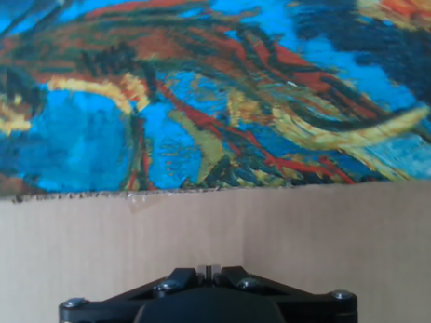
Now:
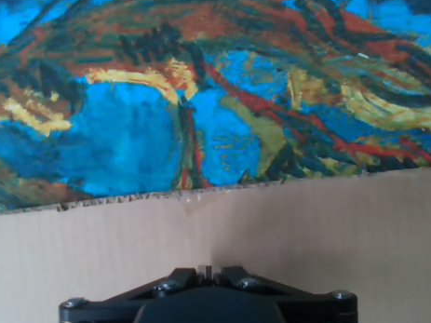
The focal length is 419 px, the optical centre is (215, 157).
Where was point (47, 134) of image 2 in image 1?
[8, 133]
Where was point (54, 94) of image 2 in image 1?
[18, 97]
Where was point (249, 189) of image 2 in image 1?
[189, 193]
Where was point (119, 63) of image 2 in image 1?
[79, 74]
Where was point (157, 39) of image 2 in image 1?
[115, 56]
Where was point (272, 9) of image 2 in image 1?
[217, 38]
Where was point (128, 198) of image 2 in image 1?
[79, 195]
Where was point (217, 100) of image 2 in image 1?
[165, 113]
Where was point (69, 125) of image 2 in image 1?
[29, 126]
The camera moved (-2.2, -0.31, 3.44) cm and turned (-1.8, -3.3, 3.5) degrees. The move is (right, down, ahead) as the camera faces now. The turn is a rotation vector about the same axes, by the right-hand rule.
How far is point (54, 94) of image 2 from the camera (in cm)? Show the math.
In image 1: (18, 97)
Lens distortion: small
Without the rotation = (18, 97) rotated by (1.8, 3.3, -3.5) degrees = (42, 96)
Shift in x = 42 - 54 = -12 px
Pixels from centre = 42 - 215 = -173 px
Depth = (focal length * move right - pixels from centre * move ahead) / shift = (419 * (-2.2) - (-173) * 3.44) / (-12) = (-921.8 - (-595.12)) / (-12) = -326.68 / (-12) = 27.2 cm
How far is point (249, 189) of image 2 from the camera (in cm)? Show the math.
In image 1: (189, 193)
Lens distortion: small
Without the rotation = (189, 193) rotated by (1.8, 3.3, -3.5) degrees = (215, 181)
Shift in x = 215 - 249 = -34 px
Pixels from centre = 215 - 215 = 0 px
Depth = (focal length * move right - pixels from centre * move ahead) / shift = (419 * (-2.2) - 0 * 3.44) / (-34) = (-921.8 - 0) / (-34) = -921.8 / (-34) = 27.1 cm
